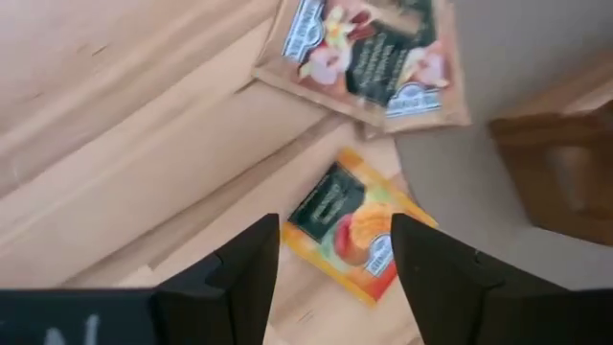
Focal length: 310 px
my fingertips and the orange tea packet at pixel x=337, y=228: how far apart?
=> 73 mm
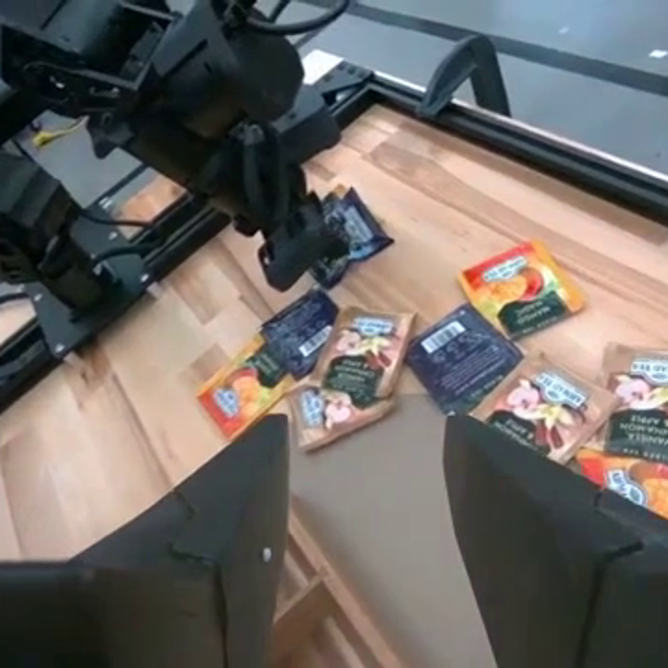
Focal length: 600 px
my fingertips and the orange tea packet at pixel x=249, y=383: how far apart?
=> 382 mm
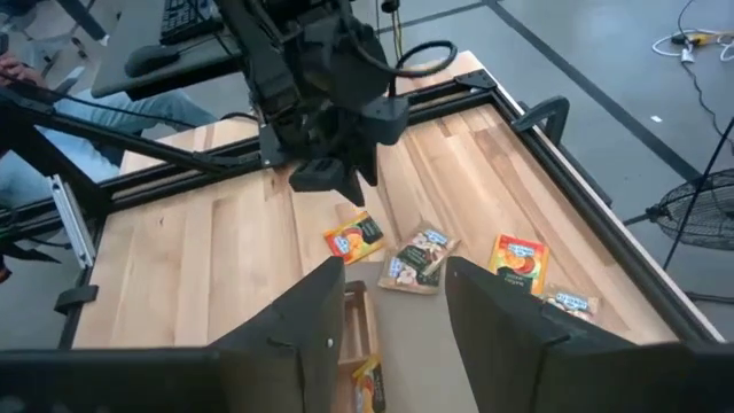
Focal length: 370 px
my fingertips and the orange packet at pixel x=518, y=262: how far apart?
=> 411 mm
